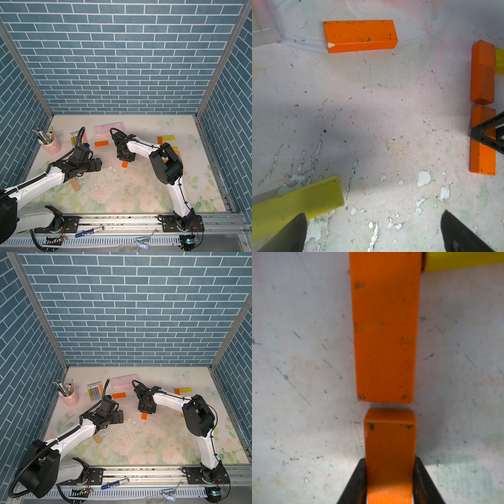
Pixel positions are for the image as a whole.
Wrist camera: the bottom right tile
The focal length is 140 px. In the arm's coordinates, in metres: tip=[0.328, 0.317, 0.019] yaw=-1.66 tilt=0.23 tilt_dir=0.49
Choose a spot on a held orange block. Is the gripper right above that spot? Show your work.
Held orange block: pixel (390, 443)
Spot straight below the gripper: (387, 463)
Offset right in the picture ≈ 0.003 m
Offset up in the picture ≈ 0.022 m
Picture right, in the arm's axes = (cos(yaw), sin(yaw)) = (cos(-1.66), sin(-1.66)) = (-0.089, -0.996)
Picture up, in the arm's axes = (-sin(yaw), cos(yaw)) = (0.996, -0.089)
Move = offset right × picture right + offset up × picture up = 0.003 × (-0.089, -0.996) + 0.022 × (0.996, -0.089) = (0.022, -0.005) m
New position = tip + move = (0.328, 0.317) + (0.022, -0.005) = (0.350, 0.312) m
Length of the move = √(0.022² + (-0.005)²) = 0.023 m
Lined up (within 0.02 m)? 0.023 ≥ 0.02, so no
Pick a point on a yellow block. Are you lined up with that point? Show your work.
Yellow block: pixel (488, 260)
Spot straight below the gripper: (387, 463)
Offset right in the picture ≈ 0.044 m
Offset up in the picture ≈ 0.105 m
Picture right, in the arm's axes = (cos(yaw), sin(yaw)) = (cos(-1.66), sin(-1.66)) = (-0.089, -0.996)
Picture up, in the arm's axes = (-sin(yaw), cos(yaw)) = (0.996, -0.089)
Move = offset right × picture right + offset up × picture up = 0.044 × (-0.089, -0.996) + 0.105 × (0.996, -0.089) = (0.101, -0.053) m
New position = tip + move = (0.328, 0.317) + (0.101, -0.053) = (0.429, 0.264) m
Length of the move = √(0.101² + (-0.053)²) = 0.114 m
Lined up (within 0.02 m)? 0.114 ≥ 0.02, so no
